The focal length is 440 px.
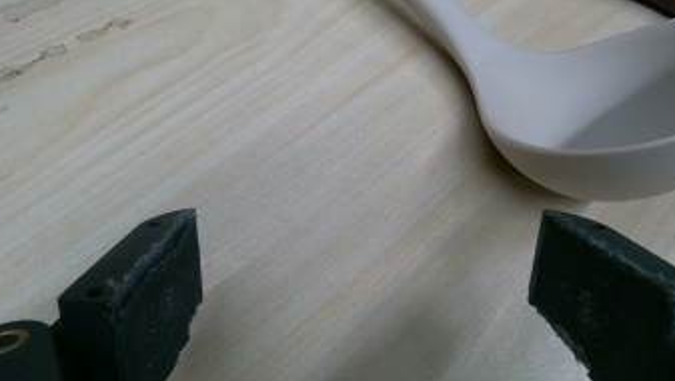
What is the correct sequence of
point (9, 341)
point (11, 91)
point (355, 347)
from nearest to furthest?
point (9, 341) → point (355, 347) → point (11, 91)

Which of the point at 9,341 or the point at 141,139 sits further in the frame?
the point at 141,139

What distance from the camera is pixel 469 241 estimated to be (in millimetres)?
130

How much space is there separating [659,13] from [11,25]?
25.7 cm

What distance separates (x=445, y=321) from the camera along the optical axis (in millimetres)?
118

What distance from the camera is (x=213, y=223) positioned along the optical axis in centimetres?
12.1

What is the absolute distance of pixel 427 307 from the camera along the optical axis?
119 mm

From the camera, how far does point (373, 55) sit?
0.160 meters

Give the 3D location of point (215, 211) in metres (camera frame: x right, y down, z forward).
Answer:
(-0.035, 0.006, 0.123)

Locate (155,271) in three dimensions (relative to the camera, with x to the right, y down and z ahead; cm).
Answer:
(-3.0, 1.3, 7.1)

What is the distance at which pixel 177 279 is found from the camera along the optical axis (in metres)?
0.079

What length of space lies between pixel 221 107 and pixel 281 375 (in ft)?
0.274

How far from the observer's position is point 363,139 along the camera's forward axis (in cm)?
14.2

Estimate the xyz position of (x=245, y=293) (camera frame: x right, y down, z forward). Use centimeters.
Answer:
(-2.4, 2.7, 11.3)

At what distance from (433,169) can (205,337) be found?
0.084 meters

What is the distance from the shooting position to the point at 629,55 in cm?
15.2

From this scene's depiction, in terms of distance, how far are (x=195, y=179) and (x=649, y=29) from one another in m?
0.157

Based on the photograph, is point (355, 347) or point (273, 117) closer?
point (355, 347)

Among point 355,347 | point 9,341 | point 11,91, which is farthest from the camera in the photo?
point 11,91

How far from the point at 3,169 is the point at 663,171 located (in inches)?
6.66

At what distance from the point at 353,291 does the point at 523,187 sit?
2.65 inches

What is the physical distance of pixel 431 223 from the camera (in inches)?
5.17
